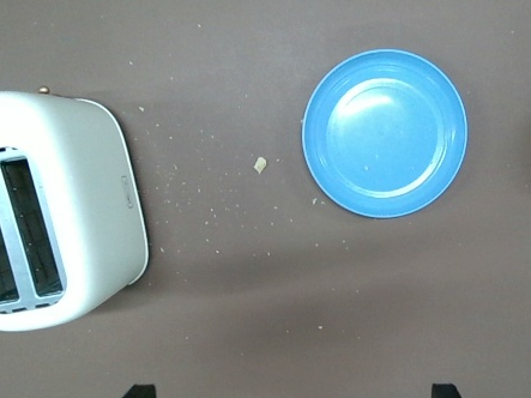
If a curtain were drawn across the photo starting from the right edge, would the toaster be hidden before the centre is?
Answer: no
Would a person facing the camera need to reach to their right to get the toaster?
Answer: yes
